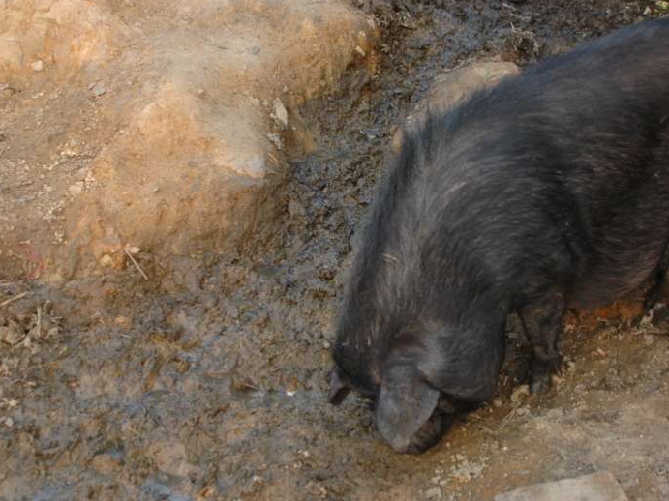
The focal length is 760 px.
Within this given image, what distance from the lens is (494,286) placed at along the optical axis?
135 inches

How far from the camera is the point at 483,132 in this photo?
11.5ft

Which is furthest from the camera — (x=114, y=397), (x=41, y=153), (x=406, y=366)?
(x=41, y=153)

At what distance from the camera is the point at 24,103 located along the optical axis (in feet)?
16.9

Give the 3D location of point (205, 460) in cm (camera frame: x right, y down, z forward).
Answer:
(-62, 101, 371)

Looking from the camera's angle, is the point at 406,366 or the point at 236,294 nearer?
the point at 406,366

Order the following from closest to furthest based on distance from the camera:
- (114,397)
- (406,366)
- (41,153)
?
(406,366) < (114,397) < (41,153)

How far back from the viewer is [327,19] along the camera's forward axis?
222 inches

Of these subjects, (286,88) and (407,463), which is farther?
(286,88)

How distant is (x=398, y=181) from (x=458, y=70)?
251 cm

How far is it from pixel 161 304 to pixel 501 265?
206 centimetres

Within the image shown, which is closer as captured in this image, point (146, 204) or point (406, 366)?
point (406, 366)

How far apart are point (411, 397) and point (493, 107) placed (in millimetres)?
1426

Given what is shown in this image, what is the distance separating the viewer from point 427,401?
3.29 m

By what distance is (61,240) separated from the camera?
14.8 ft

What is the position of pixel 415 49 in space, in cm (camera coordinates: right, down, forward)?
(64, -159, 598)

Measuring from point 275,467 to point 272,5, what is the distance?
11.6ft

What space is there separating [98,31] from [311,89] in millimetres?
1477

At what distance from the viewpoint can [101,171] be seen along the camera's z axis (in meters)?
4.71

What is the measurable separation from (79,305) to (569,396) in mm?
2727

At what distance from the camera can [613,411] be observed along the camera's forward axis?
11.9ft

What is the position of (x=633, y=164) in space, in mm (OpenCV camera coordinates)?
(1483, -426, 3675)

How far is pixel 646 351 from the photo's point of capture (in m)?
3.97
